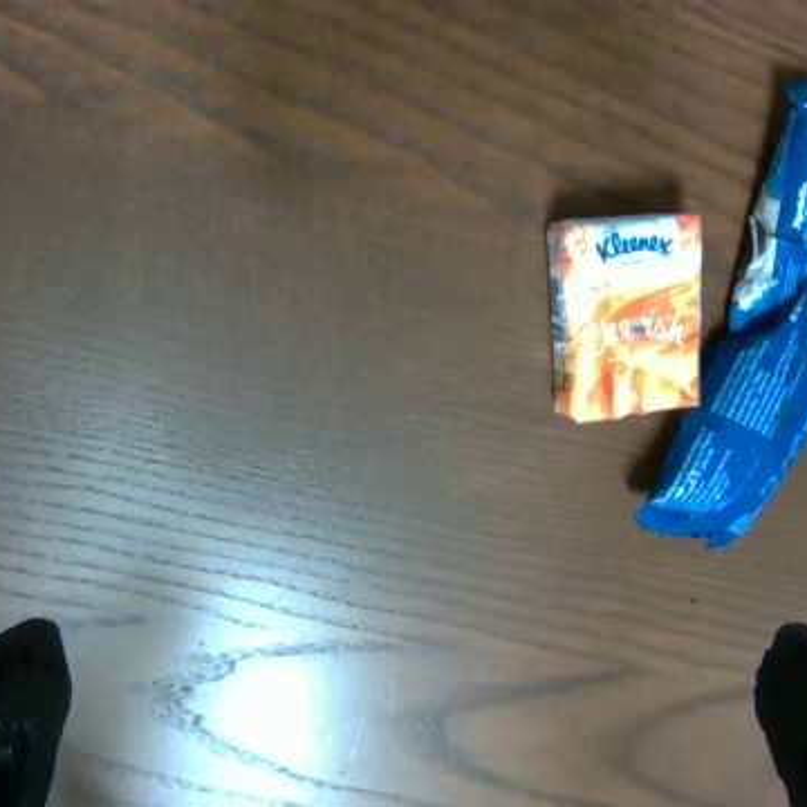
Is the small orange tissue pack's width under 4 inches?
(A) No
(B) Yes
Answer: (B)
